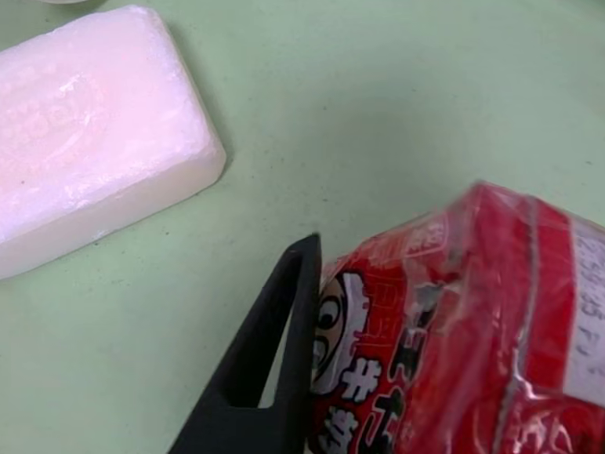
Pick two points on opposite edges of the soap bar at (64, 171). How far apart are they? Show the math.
Physical size ~ 6.1 cm
Edges: (11, 47), (94, 239)
Apparent size = sqrt((94 - 11)**2 + (239 - 47)**2) = 209 px
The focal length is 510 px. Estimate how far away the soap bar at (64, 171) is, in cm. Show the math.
Distance from the camera = focal length * physical size / apparent size = 510 * 6.1 / 209 = 14.9 cm
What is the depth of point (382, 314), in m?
0.099
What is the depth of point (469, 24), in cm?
18.1
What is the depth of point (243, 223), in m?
0.166
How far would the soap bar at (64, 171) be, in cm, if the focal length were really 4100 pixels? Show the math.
Distance from the camera = focal length * physical size / apparent size = 4100 * 6.1 / 209 = 119.7 cm
